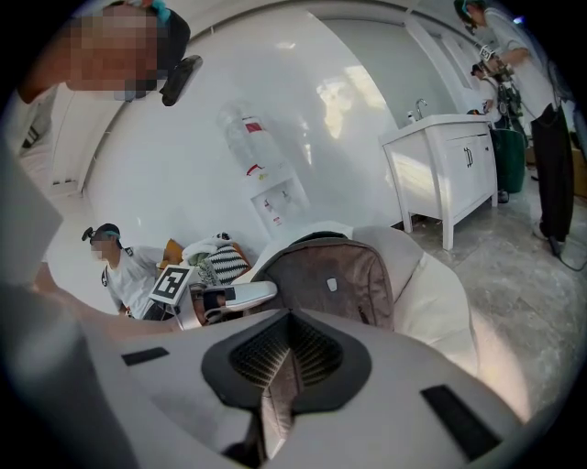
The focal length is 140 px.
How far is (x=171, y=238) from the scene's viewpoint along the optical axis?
3.615 ft

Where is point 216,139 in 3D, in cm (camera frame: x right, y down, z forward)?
(-57.5, -75.2, 84.1)

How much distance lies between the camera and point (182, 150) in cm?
85.1

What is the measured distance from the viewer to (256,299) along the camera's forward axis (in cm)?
17.3

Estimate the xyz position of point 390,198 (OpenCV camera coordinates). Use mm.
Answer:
(801, -333, 979)

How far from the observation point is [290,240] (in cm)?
61.7

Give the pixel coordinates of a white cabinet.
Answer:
(454, 179)

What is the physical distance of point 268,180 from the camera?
2.171ft

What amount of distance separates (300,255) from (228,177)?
1004 mm

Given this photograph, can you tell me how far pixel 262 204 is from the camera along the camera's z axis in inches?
27.89

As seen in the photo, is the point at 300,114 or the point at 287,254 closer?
the point at 287,254

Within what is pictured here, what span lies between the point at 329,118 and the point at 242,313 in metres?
1.210

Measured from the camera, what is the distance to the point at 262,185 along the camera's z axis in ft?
2.197

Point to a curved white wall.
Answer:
[303, 82]

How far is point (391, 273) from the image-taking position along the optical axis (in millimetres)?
389

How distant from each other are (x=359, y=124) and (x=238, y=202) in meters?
1.106

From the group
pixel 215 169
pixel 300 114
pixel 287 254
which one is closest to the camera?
pixel 287 254

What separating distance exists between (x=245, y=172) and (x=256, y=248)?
60.9 cm

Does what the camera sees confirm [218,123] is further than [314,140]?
No
